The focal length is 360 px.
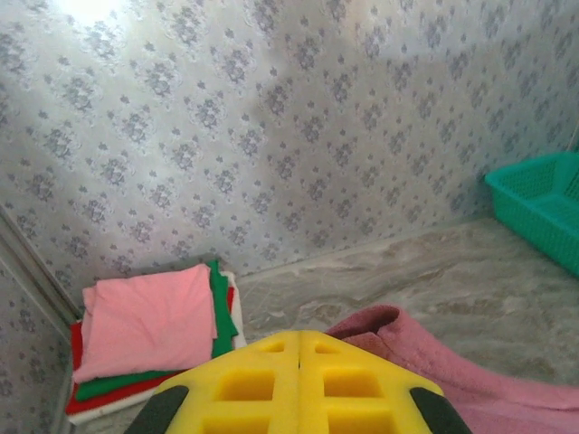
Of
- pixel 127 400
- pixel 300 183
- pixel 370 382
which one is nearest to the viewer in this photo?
pixel 370 382

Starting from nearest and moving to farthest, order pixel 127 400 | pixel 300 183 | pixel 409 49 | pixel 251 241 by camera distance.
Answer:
pixel 127 400 → pixel 409 49 → pixel 300 183 → pixel 251 241

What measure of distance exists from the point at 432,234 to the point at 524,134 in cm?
30.0

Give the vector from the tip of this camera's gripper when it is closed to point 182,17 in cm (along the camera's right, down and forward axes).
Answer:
(-15.7, -31.5, 39.9)

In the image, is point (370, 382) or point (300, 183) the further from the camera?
point (300, 183)

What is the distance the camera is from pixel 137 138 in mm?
567

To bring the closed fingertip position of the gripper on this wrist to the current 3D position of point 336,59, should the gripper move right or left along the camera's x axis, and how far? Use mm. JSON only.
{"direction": "right", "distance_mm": 70}

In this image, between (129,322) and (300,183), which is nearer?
(129,322)

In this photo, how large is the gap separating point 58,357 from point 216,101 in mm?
562

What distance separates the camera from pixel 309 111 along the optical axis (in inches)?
24.46

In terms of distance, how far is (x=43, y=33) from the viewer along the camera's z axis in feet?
1.509

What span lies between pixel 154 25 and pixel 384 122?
0.419 metres

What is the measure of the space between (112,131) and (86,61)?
0.337ft

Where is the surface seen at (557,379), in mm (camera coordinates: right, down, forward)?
(399, 244, 530)

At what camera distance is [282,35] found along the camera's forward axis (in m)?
0.540

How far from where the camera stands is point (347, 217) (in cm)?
77.9

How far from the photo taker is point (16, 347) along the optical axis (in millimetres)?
560

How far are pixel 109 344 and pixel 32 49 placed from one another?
45.0 centimetres

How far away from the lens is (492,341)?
1.940ft

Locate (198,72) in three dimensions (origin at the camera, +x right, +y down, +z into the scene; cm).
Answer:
(-14.5, -22.0, 53.7)

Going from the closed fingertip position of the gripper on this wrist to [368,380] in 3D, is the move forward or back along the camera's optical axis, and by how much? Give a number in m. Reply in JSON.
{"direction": "back", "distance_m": 0.024}

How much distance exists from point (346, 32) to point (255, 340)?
54.5cm

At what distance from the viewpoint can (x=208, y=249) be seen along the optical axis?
2.380 ft

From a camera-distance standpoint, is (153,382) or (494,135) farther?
(494,135)

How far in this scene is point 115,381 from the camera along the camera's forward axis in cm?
55.3

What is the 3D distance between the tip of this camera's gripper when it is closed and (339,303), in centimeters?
61.6

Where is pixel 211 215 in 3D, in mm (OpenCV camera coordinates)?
(-159, -4, 684)
